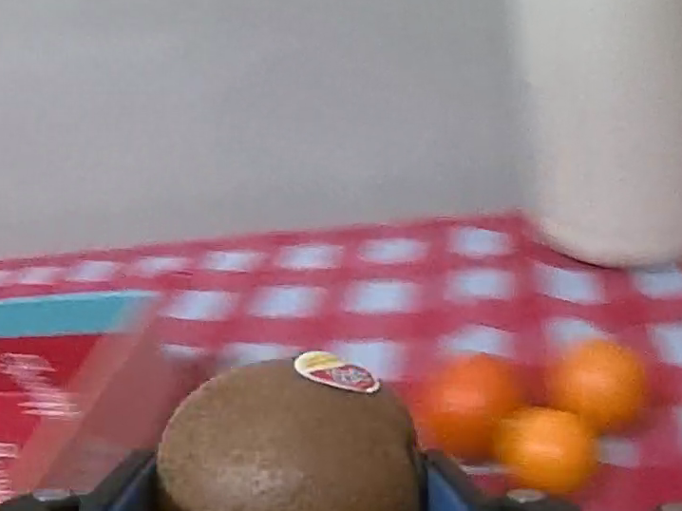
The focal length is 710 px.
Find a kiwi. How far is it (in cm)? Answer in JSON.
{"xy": [288, 482], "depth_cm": 11.3}
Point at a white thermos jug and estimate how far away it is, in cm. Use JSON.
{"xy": [620, 40], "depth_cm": 30.6}
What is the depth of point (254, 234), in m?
0.521
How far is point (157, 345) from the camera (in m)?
0.323
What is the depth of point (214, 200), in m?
0.570
